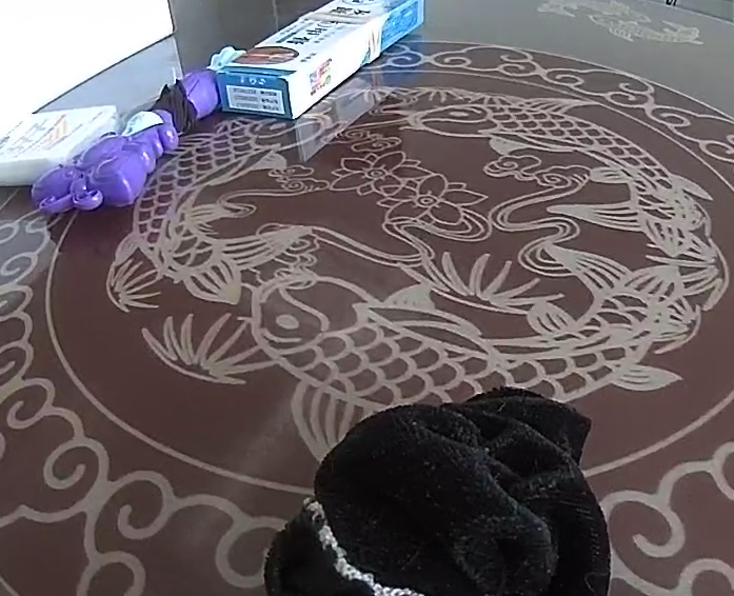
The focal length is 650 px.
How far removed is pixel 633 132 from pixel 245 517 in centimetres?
21.7

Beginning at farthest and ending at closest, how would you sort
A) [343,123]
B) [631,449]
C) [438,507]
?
[343,123], [631,449], [438,507]

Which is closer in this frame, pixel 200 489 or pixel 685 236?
pixel 200 489

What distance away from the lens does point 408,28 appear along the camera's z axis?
1.159ft

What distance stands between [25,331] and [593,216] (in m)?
0.188

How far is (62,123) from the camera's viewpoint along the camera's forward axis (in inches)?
11.39

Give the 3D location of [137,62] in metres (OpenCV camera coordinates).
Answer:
(-0.157, -0.166, 0.404)

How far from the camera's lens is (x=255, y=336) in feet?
0.571

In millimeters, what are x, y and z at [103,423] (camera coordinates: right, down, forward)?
(-69, 29, 158)

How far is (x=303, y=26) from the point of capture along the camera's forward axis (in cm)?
31.6

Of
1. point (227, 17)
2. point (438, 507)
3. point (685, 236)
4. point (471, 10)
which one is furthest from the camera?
point (227, 17)

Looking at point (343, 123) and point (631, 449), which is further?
point (343, 123)

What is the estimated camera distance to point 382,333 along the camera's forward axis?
16.9 centimetres

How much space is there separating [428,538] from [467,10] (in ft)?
1.320

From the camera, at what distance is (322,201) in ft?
0.734

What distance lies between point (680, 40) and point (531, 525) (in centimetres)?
38.7

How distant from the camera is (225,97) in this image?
289 millimetres

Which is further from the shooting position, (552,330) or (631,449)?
(552,330)

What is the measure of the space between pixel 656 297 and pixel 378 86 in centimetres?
18.2

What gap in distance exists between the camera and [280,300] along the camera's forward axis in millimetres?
185

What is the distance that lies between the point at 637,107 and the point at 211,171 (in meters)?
0.186

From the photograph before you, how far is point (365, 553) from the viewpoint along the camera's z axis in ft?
0.271

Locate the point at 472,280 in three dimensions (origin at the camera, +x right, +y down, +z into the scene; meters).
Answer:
(0.029, -0.005, 0.182)
